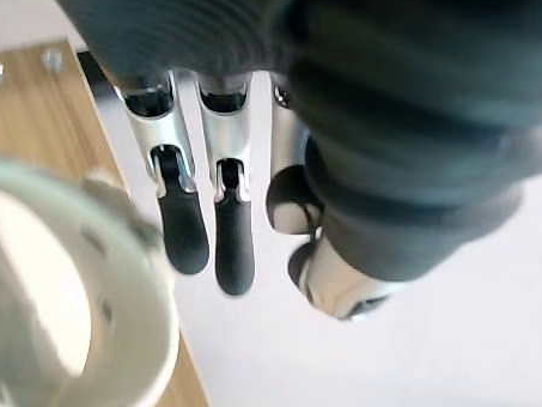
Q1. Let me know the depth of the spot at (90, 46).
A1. 7.5 centimetres

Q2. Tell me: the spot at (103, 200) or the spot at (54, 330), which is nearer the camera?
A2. The spot at (103, 200)

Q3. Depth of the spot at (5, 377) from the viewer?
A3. 11.4 centimetres

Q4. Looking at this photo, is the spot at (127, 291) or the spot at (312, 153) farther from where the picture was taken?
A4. The spot at (127, 291)

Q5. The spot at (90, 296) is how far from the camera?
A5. 13.3 centimetres

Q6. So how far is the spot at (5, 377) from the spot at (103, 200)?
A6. 7.3 centimetres

